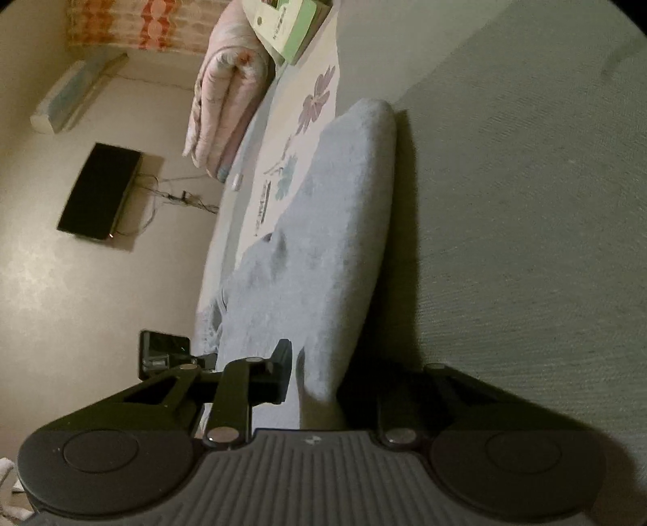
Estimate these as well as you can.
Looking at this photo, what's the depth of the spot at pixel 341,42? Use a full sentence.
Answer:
Relative to the camera, the spot at pixel 341,42 sits at a depth of 11 in.
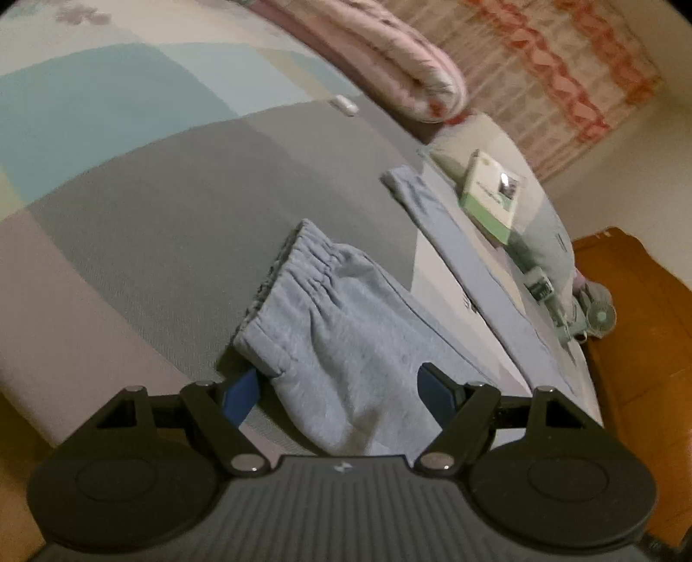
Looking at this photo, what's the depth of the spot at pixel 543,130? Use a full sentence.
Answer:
Relative to the camera, the spot at pixel 543,130 sits at a depth of 76 in.
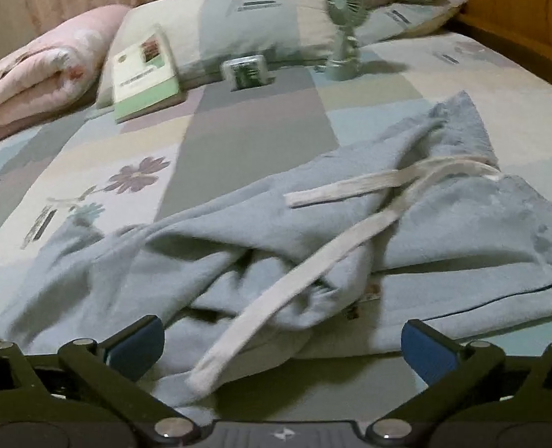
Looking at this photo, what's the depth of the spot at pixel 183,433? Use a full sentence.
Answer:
Relative to the camera, the spot at pixel 183,433 sits at a depth of 2 in.
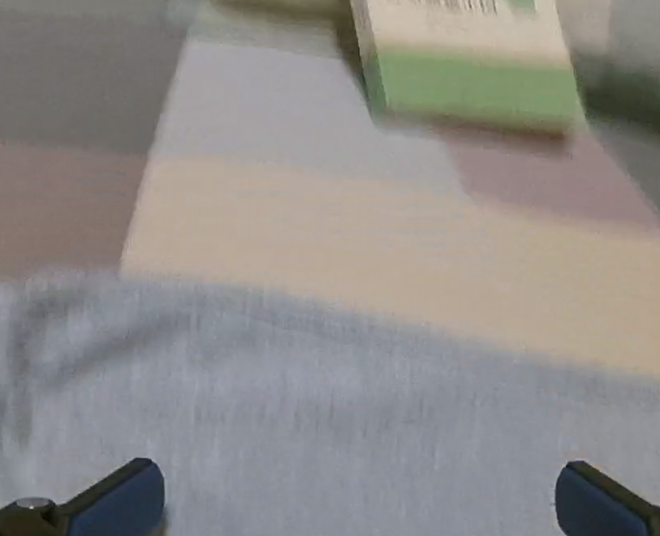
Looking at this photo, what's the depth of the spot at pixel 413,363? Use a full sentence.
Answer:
Relative to the camera, the spot at pixel 413,363 sits at a depth of 9 in.
